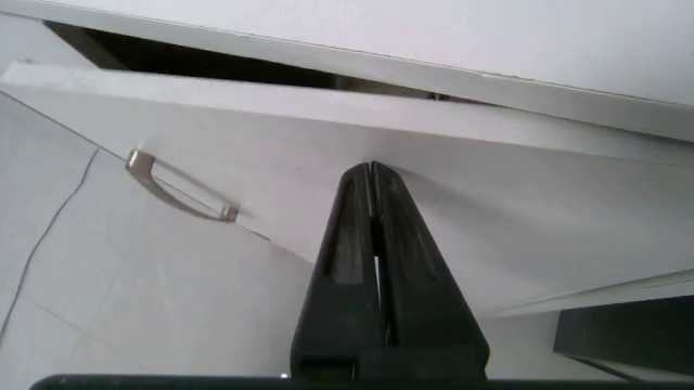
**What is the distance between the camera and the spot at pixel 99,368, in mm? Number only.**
970

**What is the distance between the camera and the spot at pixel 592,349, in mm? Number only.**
635

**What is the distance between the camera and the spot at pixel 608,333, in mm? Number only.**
602

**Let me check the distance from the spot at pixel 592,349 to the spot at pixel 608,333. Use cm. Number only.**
5.4

